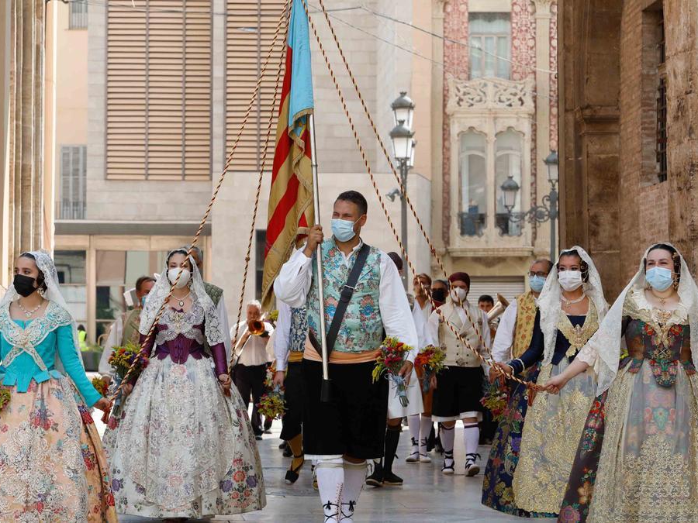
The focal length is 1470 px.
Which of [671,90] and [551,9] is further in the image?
[551,9]

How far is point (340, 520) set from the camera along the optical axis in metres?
9.21

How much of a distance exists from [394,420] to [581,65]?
7.02 meters

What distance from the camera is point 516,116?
39.2 meters

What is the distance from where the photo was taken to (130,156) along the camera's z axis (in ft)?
126

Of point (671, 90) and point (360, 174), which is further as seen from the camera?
point (360, 174)

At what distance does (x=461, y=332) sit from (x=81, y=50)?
2726cm

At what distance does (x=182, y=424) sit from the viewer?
10385mm

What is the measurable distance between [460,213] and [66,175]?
11.0 metres

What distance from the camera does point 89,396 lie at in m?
8.98

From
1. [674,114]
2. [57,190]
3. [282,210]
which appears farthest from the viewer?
[57,190]

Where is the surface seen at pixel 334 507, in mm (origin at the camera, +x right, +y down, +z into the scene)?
(-89, 1521, 9086)

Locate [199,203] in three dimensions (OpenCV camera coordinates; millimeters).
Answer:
(-3896, -1518, 38419)

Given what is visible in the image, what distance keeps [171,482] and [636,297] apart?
347 centimetres

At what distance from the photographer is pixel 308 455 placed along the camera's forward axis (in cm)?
920

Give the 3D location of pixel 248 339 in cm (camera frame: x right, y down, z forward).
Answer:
(-129, 101, 1892)

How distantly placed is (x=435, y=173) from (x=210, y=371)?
94.9 ft

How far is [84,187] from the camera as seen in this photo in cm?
4059

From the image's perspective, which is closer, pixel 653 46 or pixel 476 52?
pixel 653 46

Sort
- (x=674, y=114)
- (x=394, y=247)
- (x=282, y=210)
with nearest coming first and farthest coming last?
1. (x=282, y=210)
2. (x=674, y=114)
3. (x=394, y=247)

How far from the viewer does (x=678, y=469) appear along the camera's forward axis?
8.65m

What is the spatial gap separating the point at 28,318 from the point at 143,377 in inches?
66.9

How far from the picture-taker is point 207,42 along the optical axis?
38.3 meters
